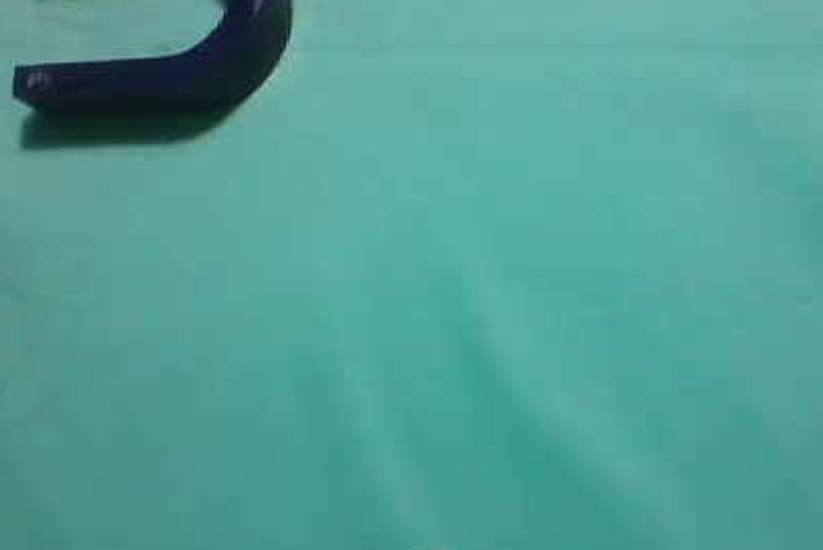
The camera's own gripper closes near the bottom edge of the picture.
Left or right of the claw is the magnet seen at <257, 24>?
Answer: Left.
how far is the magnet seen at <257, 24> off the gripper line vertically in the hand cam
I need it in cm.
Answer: Up: 3 cm.
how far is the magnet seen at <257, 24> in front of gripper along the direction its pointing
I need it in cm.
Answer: Around 22 cm.
